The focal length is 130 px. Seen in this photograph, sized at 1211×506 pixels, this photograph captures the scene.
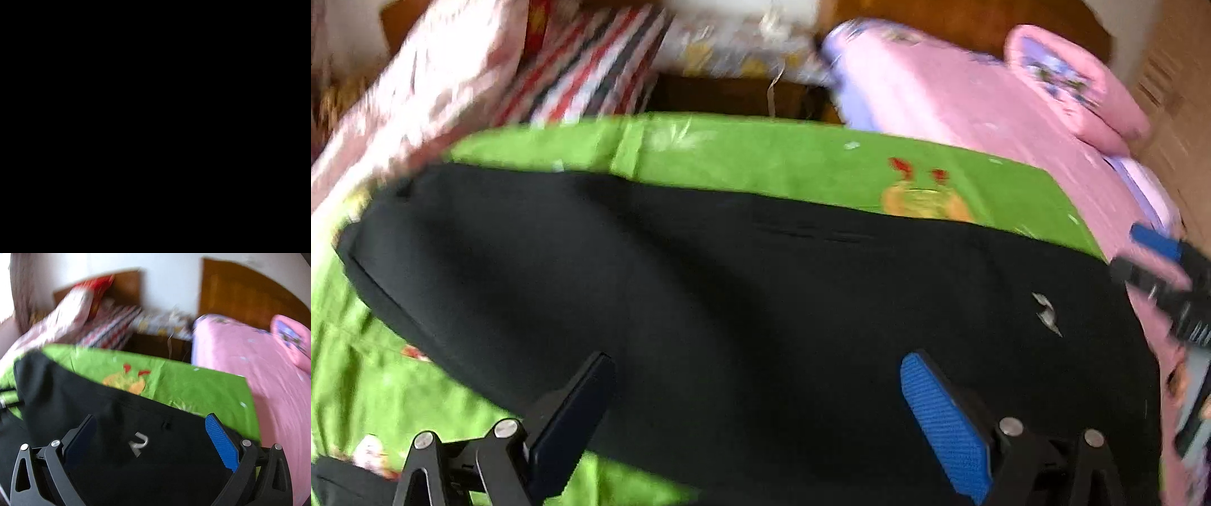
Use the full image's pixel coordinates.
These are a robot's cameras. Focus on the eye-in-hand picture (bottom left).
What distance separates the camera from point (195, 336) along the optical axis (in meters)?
0.880

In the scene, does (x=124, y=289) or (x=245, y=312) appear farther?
(x=124, y=289)

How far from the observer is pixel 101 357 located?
0.343 m

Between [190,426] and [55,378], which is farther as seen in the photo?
[55,378]

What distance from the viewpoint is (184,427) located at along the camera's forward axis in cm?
19.7

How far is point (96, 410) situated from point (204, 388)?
0.740 ft

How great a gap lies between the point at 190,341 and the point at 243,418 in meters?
0.903

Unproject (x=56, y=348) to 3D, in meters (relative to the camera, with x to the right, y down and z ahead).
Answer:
(-0.399, -0.126, 0.401)

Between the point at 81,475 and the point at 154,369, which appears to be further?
the point at 154,369

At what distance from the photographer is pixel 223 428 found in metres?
0.082

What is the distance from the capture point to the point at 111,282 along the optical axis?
1.065m

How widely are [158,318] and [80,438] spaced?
3.875 feet

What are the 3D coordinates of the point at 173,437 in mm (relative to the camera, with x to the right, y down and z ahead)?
(29, 89, 186)

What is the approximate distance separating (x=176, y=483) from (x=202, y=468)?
0.043 meters

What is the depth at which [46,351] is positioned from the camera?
0.389 m

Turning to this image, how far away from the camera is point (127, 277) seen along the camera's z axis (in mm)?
1033

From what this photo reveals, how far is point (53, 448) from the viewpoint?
0.052 meters
